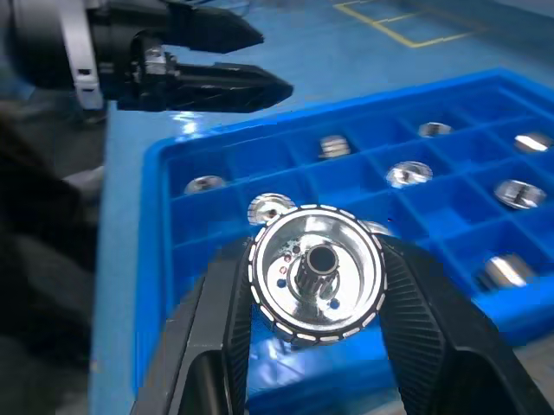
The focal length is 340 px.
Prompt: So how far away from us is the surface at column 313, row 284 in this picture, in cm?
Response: 8

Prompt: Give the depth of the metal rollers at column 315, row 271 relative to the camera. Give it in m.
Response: 0.08

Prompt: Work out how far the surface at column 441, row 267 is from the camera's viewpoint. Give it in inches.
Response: 3

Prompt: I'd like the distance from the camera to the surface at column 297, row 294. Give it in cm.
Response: 8

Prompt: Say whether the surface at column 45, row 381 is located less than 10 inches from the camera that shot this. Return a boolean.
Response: false

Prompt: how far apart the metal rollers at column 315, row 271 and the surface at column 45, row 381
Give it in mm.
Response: 1056

